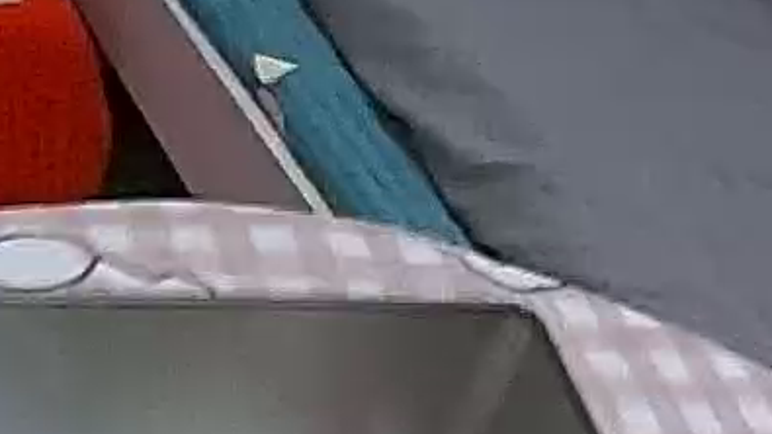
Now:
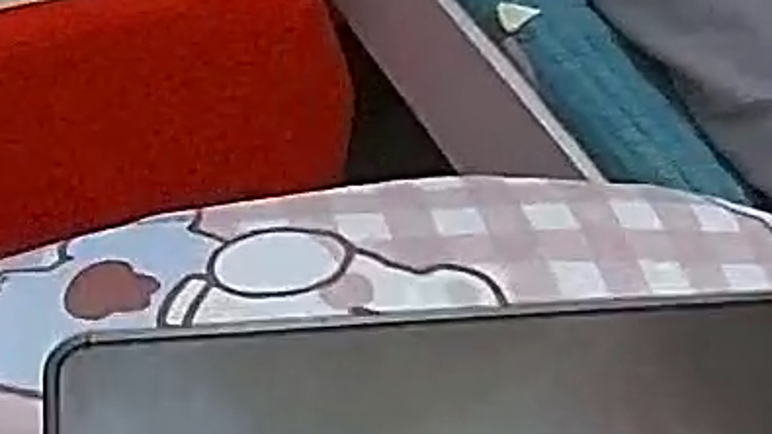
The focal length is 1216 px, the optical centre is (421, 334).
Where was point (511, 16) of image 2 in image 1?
[266, 68]
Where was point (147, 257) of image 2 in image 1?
out of view
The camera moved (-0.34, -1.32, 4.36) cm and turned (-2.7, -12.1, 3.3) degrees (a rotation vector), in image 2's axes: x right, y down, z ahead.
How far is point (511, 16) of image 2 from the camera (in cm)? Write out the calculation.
Match in image 1: (266, 68)
Lens distortion: too large to triangulate
Depth by eye ~ 92.9 cm
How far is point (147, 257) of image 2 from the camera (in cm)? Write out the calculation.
Match in image 1: out of view, so can't triangulate
Depth by eye ~ 28.0 cm
